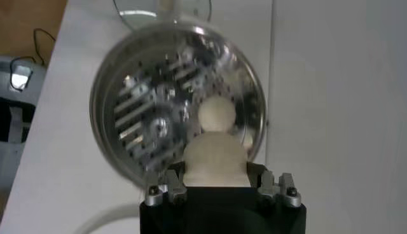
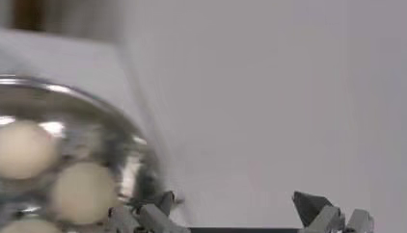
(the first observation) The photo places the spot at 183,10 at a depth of 618 mm.
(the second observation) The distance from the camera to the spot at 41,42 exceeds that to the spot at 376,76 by 475 mm.
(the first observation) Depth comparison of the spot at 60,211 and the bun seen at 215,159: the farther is the spot at 60,211.
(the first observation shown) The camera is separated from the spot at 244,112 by 399 mm.
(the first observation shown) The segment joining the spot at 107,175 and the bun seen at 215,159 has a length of 361 mm.
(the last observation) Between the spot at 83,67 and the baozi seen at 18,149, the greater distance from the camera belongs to the spot at 83,67.
